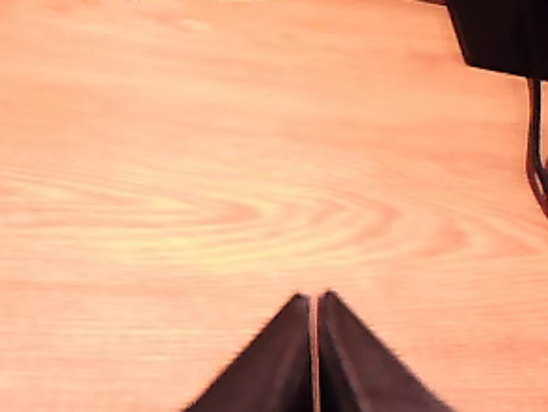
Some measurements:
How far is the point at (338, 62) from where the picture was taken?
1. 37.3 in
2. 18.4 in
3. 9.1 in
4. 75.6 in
2.
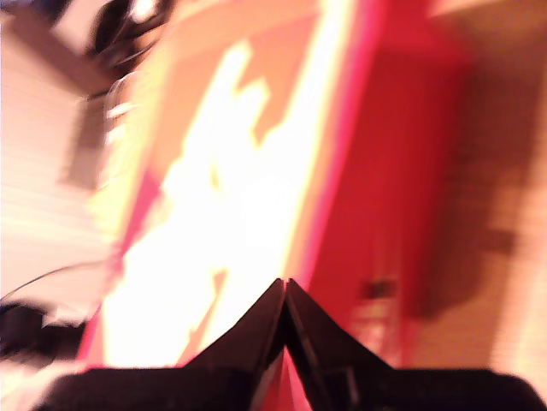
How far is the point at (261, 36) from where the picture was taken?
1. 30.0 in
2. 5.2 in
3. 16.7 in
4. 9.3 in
4.
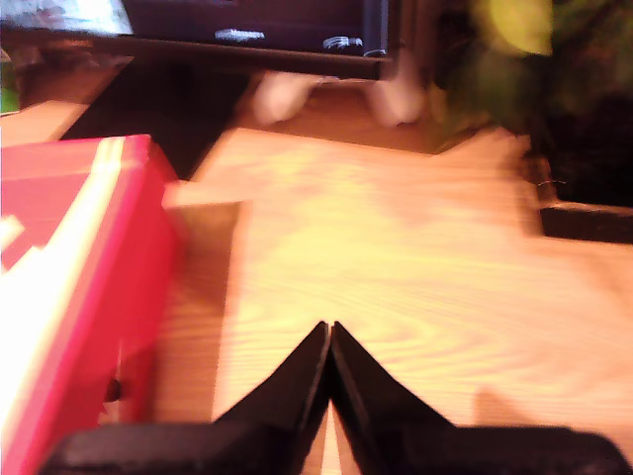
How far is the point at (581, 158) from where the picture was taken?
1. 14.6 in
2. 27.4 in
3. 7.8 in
1.
